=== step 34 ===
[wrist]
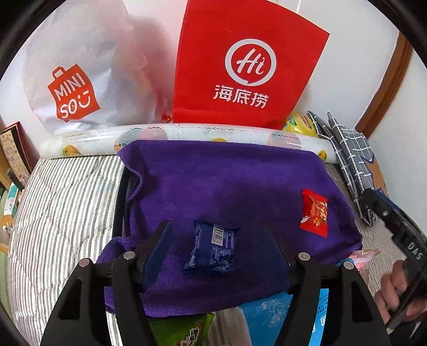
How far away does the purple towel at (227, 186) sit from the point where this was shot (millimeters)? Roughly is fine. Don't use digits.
two hundred thirty millimetres
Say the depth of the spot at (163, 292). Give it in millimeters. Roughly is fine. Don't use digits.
one hundred twenty millimetres
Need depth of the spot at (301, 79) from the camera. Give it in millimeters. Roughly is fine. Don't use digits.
two hundred twenty-two millimetres
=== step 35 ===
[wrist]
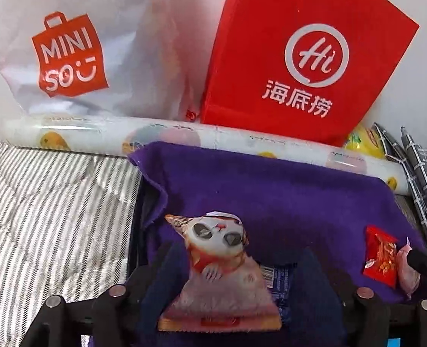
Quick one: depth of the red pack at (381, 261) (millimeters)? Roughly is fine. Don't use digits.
one hundred ninety-five millimetres
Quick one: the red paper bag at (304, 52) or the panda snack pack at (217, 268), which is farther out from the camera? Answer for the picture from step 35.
the red paper bag
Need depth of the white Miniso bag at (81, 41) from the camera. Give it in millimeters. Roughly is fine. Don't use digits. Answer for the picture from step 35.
one hundred seventy-eight millimetres
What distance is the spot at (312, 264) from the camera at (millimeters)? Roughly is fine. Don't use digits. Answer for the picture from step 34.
sixty-three millimetres
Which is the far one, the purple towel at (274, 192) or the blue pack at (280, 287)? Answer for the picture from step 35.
the purple towel
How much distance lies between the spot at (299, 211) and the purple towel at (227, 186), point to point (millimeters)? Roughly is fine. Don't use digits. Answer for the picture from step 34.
one hundred eighteen millimetres
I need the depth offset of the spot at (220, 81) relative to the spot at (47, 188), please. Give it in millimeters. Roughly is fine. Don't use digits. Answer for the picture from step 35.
sixty-five millimetres
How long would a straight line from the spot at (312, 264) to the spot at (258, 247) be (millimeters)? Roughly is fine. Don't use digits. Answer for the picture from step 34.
one hundred twenty-two millimetres
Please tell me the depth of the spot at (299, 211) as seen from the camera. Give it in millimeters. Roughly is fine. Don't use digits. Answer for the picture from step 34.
two hundred twenty-five millimetres
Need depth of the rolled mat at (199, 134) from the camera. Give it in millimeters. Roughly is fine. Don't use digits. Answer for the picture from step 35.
two hundred forty-four millimetres
